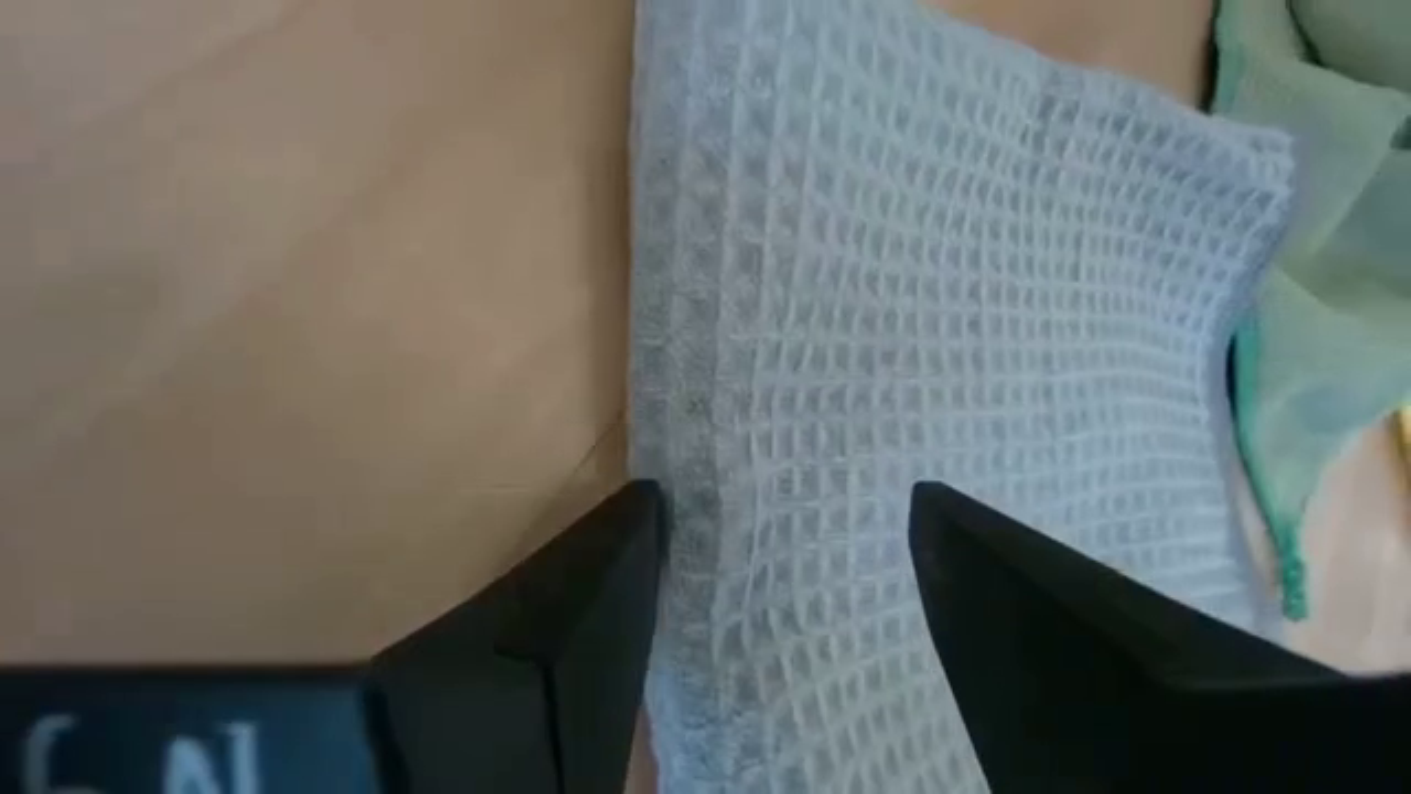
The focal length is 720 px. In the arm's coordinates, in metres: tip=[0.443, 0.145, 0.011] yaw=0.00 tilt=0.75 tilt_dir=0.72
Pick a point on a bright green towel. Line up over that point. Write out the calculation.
Bright green towel: pixel (1326, 338)
Where the gripper would land: (746, 515)
Offset right in the picture ≈ 0.224 m
Offset up in the picture ≈ 0.050 m
Picture right, in the arm's axes = (cos(yaw), sin(yaw)) = (cos(0.00), sin(0.00)) = (1.000, 0.000)
Picture up, in the arm's axes = (-sin(yaw), cos(yaw)) = (0.000, 1.000)
Move = offset right × picture right + offset up × picture up = 0.224 × (1.000, 0.000) + 0.050 × (0.000, 1.000) = (0.224, 0.050) m
Target = tip + move = (0.443, 0.145) + (0.224, 0.050) = (0.667, 0.195) m
Length of the move = √(0.224² + 0.050²) = 0.230 m
Already lined up (within 0.02 m)? 0.230 ≥ 0.02, so no
